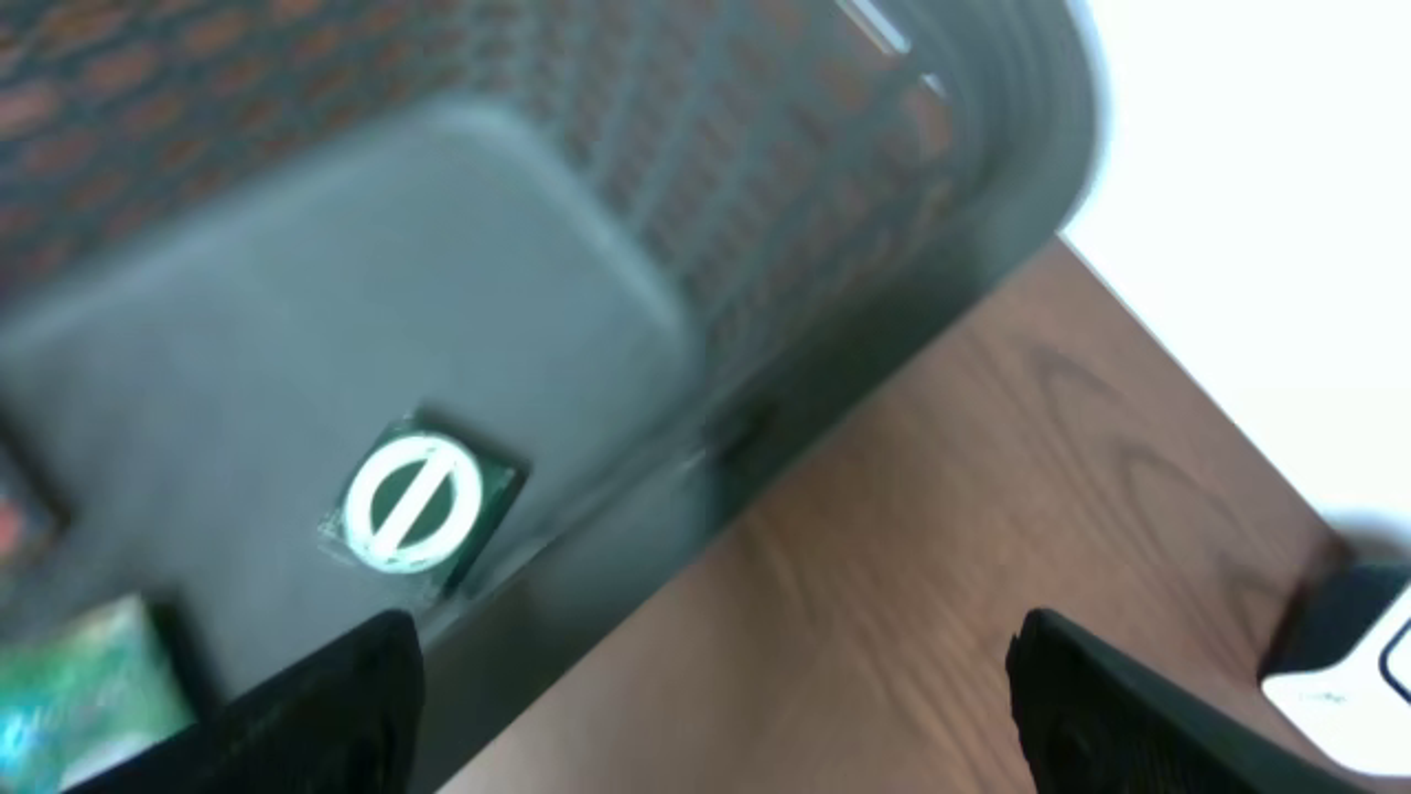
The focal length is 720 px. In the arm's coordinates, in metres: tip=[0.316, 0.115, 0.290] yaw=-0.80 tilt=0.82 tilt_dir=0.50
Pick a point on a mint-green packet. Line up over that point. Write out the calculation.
Mint-green packet: pixel (91, 693)
Going straight down, the gripper lands at: (547, 640)
Error right in the image ≈ -0.167 m
Error up in the image ≈ -0.021 m
Image right, in the arm's axes = (cos(yaw), sin(yaw)) = (cos(-0.80), sin(-0.80)) = (0.697, -0.717)
Image up, in the arm's axes = (-sin(yaw), cos(yaw)) = (0.717, 0.697)
Move = error right * image right + error up * image up = -0.167 * (0.697, -0.717) + (-0.021) * (0.717, 0.697) = (-0.131, 0.105) m
Target = tip + move = (0.316, 0.115) + (-0.131, 0.105) = (0.185, 0.220) m
Distance to move = sqrt((-0.131)^2 + 0.105^2) = 0.168 m
Lined up to begin with (within 0.02 m)? 0.168 >= 0.02, so no
